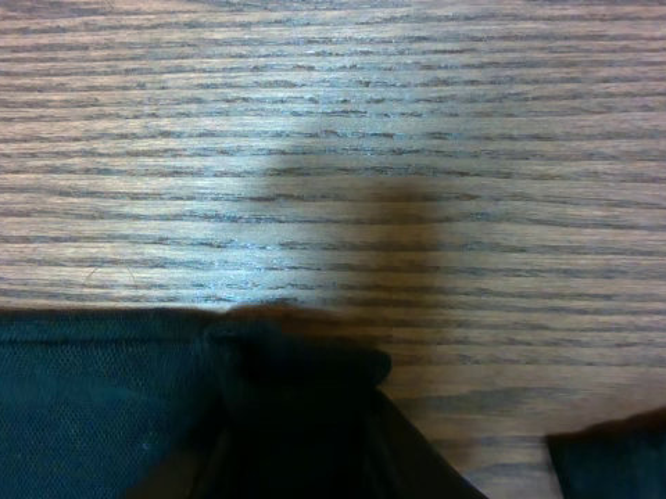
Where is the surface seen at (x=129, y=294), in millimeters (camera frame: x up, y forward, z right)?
(-10, 97, -45)

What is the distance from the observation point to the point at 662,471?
9.7 cm

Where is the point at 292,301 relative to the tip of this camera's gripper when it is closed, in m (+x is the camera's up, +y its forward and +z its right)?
(0.023, 0.003, -0.002)

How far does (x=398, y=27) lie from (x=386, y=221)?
0.040 metres

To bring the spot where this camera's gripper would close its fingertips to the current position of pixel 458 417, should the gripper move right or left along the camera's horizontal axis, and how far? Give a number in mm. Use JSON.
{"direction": "right", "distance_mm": 34}

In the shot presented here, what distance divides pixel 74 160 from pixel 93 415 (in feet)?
0.188

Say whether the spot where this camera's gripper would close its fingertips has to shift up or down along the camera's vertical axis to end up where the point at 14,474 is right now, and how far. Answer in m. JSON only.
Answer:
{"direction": "down", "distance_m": 0.018}

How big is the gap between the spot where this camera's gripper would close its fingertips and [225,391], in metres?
0.016

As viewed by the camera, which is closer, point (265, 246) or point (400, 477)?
point (400, 477)

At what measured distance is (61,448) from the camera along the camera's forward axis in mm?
99

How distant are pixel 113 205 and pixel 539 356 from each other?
9.8cm

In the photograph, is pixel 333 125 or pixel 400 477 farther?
pixel 333 125

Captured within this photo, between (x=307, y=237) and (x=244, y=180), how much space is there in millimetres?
18

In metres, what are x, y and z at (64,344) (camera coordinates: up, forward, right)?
(-0.021, 0.096, -0.060)

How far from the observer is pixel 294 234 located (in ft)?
0.316

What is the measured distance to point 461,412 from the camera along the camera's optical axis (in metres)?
0.099

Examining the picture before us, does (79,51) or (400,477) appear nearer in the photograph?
(400,477)

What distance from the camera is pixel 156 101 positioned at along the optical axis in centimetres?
9.4

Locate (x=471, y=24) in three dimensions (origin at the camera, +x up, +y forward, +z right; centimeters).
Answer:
(4.6, 9.3, 2.8)

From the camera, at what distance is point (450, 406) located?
0.325 feet

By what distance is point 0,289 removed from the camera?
0.097 meters

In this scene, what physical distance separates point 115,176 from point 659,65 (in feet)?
0.376

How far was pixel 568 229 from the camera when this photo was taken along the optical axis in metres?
0.096

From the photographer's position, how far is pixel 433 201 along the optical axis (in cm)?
9.6

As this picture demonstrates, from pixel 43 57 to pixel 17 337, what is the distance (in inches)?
2.46
